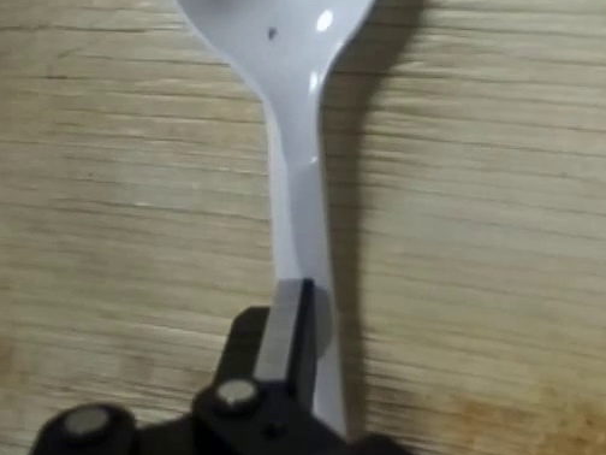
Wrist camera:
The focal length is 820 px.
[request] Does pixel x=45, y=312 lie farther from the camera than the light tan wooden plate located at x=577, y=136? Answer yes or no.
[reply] Yes.
